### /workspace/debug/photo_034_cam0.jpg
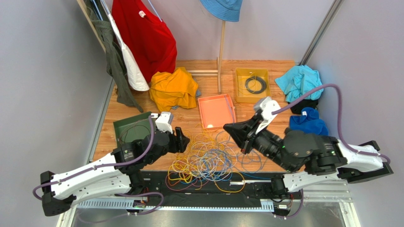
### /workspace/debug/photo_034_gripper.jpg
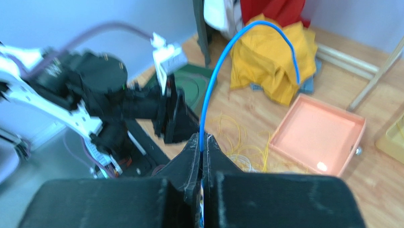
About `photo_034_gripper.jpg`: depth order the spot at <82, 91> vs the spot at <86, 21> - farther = spot at <86, 21>
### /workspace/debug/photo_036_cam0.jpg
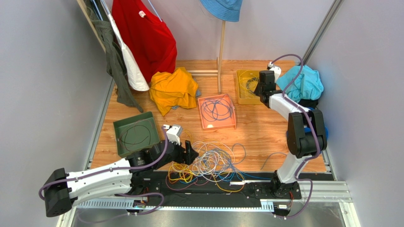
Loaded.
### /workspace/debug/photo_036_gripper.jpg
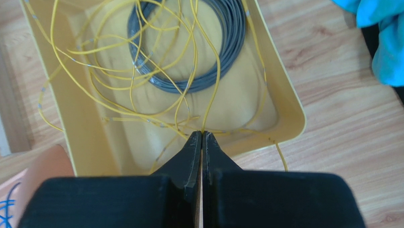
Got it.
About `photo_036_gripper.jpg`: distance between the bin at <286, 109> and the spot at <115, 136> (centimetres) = 17.4
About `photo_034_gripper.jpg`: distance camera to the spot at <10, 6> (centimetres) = 53.1
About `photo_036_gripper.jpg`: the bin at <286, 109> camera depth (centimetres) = 19.6
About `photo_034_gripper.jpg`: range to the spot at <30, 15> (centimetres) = 56.3
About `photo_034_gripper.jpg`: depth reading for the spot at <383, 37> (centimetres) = 65.1
